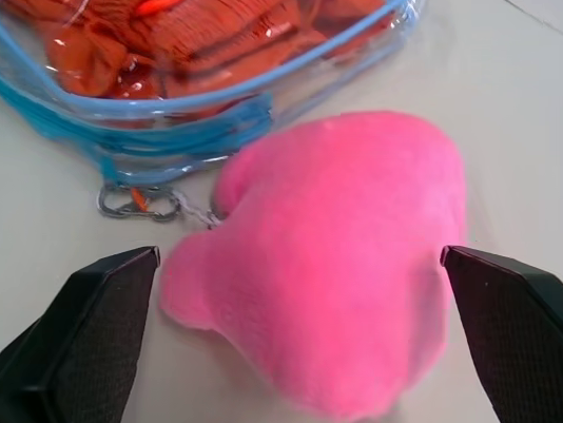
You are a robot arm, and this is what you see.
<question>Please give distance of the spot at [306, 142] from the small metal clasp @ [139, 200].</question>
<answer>Best guess: 7.4 cm.</answer>
